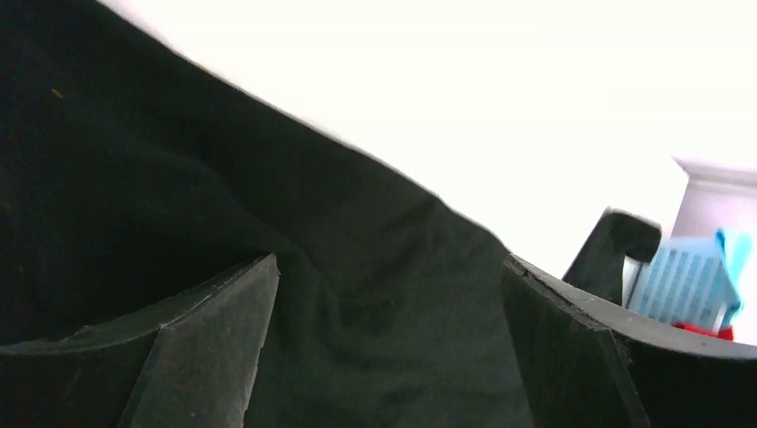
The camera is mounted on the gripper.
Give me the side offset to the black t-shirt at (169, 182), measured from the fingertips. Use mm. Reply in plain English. Measured left/right from the fingertips, the black t-shirt at (169, 182) sits 72mm to the left.
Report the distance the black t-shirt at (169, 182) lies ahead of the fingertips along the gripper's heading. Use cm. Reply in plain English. The along-axis distance from the fingertips to the black t-shirt at (169, 182) works out to 0.9cm.
